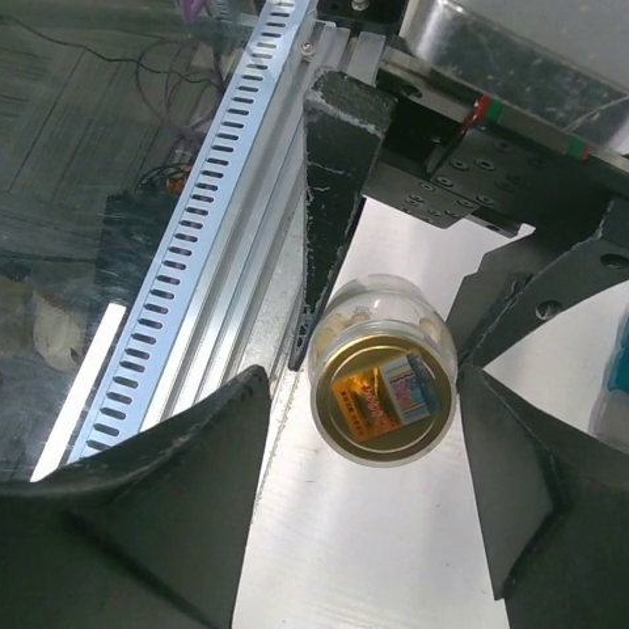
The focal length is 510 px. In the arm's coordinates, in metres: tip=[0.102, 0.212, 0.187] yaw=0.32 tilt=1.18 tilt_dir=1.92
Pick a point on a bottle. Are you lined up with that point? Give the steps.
Bottle: at (384, 361)
Going straight down, the gripper lands at: (365, 378)
Offset right in the image ~ 0.006 m
Offset up in the image ~ 0.002 m
Image right, in the arm's axes = (cos(yaw), sin(yaw)) = (cos(0.32), sin(0.32)) = (0.949, 0.315)
Image up, in the arm's axes = (-sin(yaw), cos(yaw)) = (-0.315, 0.949)
Move = offset right * image right + offset up * image up = 0.006 * (0.949, 0.315) + 0.002 * (-0.315, 0.949) = (0.005, 0.004) m
Target = tip + move = (0.102, 0.212) + (0.005, 0.004) = (0.107, 0.216) m
Length of the move = sqrt(0.005**2 + 0.004**2) = 0.006 m
Lined up (within 0.02 m)? 0.006 < 0.02, so yes
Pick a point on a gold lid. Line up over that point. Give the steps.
Gold lid: at (363, 419)
Going straight down, the gripper lands at: (365, 378)
Offset right in the image ~ 0.000 m
Offset up in the image ~ -0.013 m
Image right, in the arm's axes = (cos(yaw), sin(yaw)) = (cos(0.32), sin(0.32)) = (0.949, 0.315)
Image up, in the arm's axes = (-sin(yaw), cos(yaw)) = (-0.315, 0.949)
Move = offset right * image right + offset up * image up = 0.000 * (0.949, 0.315) + (-0.013) * (-0.315, 0.949) = (0.004, -0.012) m
Target = tip + move = (0.102, 0.212) + (0.004, -0.012) = (0.106, 0.200) m
Length of the move = sqrt(0.004**2 + (-0.012)**2) = 0.013 m
Lined up to begin with (within 0.02 m)? 0.013 < 0.02, so yes
